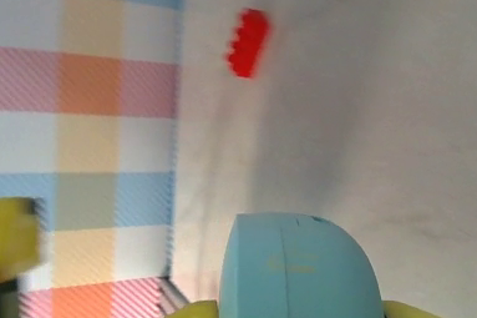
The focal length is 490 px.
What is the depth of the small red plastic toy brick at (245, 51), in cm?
49.0
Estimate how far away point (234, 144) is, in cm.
55.4
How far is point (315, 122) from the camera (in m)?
0.413
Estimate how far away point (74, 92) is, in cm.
71.9
